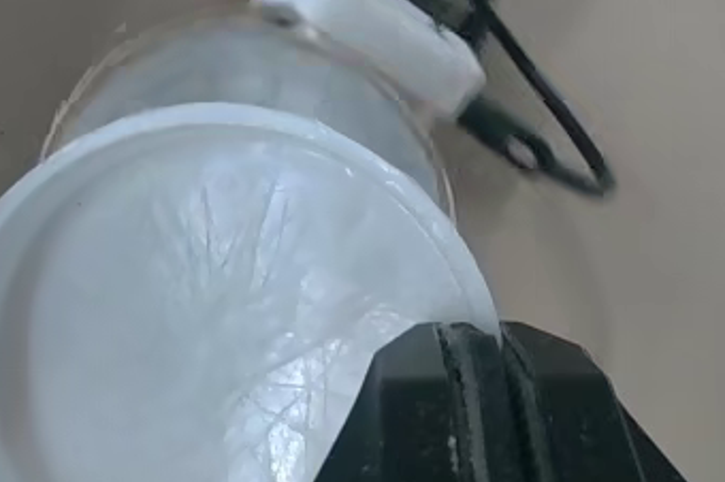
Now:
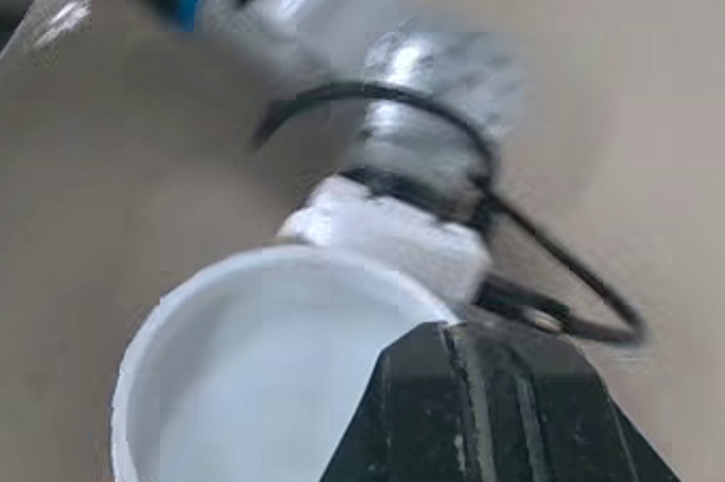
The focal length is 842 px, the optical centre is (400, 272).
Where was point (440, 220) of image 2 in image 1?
[436, 24]
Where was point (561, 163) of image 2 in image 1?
out of view
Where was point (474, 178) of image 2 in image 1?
out of view
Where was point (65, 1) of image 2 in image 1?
out of view
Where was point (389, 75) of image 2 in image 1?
out of view
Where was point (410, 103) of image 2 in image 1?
out of view
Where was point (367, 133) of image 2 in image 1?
out of view
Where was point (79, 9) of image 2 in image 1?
out of view
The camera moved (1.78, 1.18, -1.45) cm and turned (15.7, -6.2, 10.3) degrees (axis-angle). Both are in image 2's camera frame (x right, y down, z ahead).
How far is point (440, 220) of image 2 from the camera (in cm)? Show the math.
In image 1: (436, 24)
Lens distortion: small
Without the rotation = (436, 24) rotated by (-15.7, 6.2, -10.3) degrees = (501, 249)
Shift in x = 501 - 440 = 61 px
Pixels from centre = 501 - 400 = 101 px
Depth = (focal length * move right - pixels from centre * move ahead) / shift = (842 * 1.78 - 101 * (-1.45)) / 61 = (1498.76 - (-146.45)) / 61 = 1645.21 / 61 = 27.0 cm
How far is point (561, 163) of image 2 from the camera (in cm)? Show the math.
In image 1: out of view, so can't triangulate
Estimated depth: about 37.2 cm
